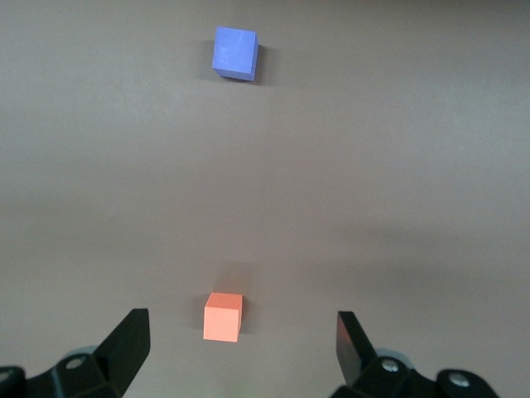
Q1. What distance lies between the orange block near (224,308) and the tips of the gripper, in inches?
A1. 16.5 inches

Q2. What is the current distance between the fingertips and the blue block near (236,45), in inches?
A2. 17.0 inches

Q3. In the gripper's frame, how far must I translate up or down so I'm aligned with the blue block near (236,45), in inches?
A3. 10.0 inches up

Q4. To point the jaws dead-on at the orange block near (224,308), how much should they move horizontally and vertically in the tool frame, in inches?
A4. 2.4 inches to the left; 6.9 inches down

